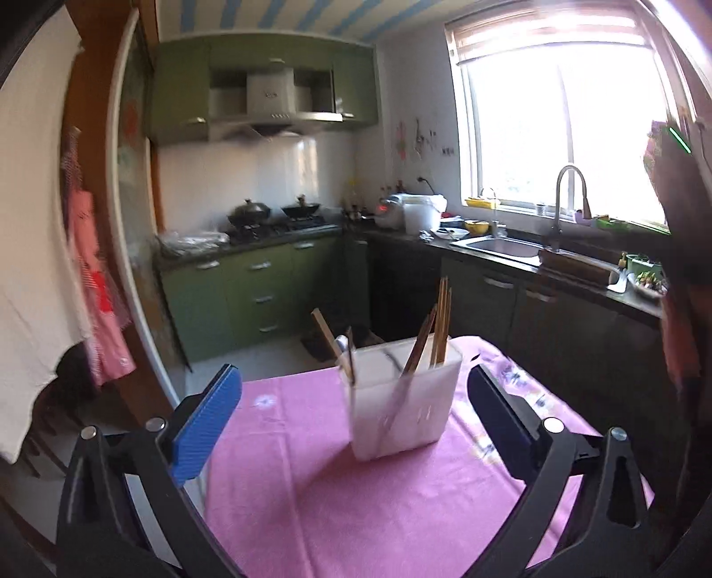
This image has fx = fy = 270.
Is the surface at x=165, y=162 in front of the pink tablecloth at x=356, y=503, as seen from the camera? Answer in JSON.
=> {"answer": false}
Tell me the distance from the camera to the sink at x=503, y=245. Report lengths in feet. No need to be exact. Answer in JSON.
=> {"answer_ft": 4}
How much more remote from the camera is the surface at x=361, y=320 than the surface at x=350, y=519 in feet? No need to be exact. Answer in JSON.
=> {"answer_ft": 6}
